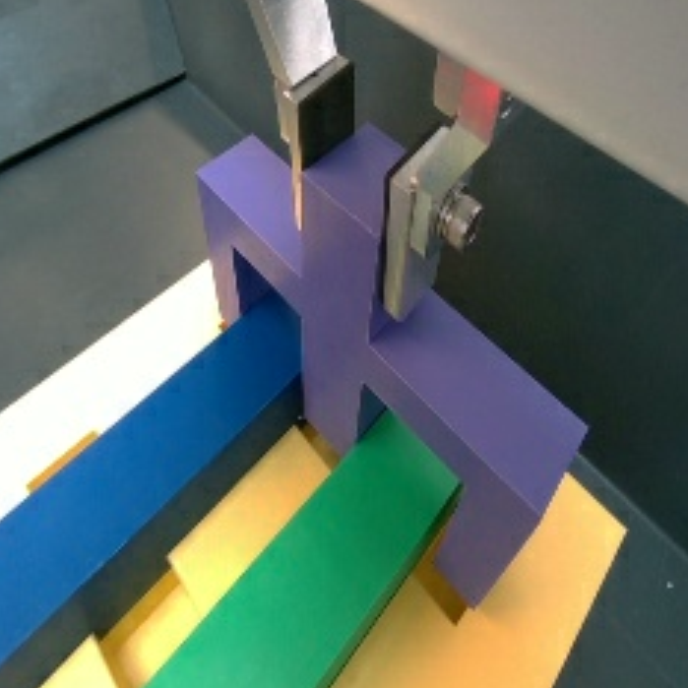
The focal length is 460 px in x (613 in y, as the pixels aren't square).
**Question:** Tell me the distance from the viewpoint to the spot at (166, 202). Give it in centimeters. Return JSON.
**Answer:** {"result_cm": 37.2}

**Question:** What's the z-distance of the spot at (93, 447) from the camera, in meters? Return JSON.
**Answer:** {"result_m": 0.179}

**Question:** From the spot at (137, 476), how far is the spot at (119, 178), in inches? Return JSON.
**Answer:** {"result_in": 10.8}

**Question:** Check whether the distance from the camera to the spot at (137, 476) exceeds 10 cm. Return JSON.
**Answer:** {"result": true}

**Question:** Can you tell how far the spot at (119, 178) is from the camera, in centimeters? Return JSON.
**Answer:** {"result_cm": 38.3}

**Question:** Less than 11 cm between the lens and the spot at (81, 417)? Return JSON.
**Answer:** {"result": false}

